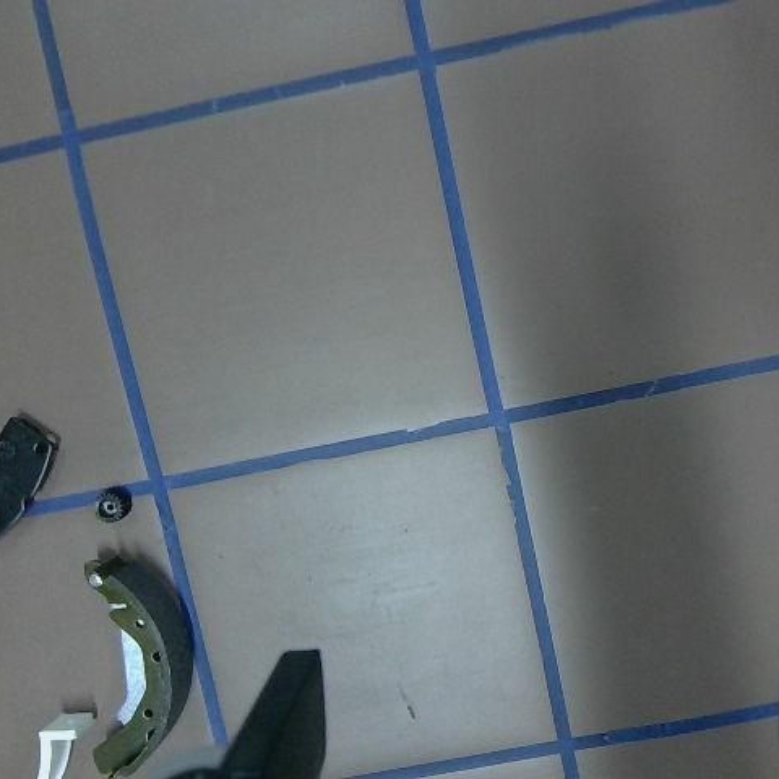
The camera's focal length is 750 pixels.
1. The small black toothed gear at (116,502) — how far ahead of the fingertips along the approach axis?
34.6 centimeters
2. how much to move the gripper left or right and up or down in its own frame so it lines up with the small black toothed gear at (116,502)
26.9 centimeters to the left and 5.7 centimeters down
